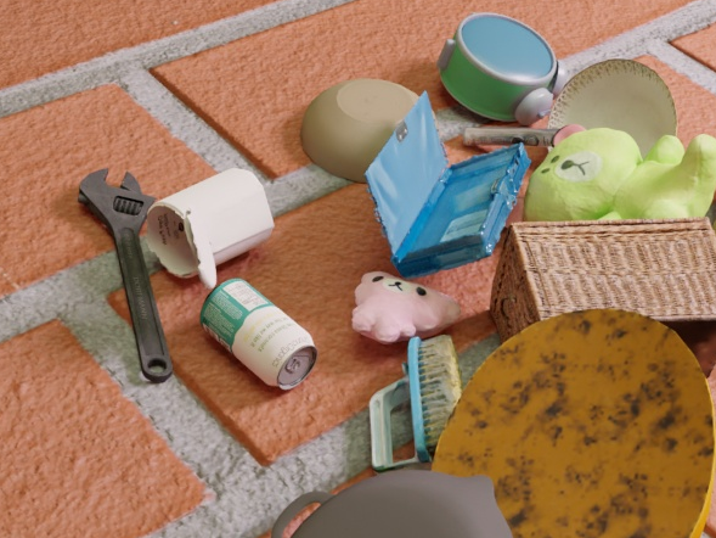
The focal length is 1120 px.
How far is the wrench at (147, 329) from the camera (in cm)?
101.2
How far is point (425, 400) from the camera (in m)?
0.886
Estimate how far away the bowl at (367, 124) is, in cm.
118.7
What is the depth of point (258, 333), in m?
0.918
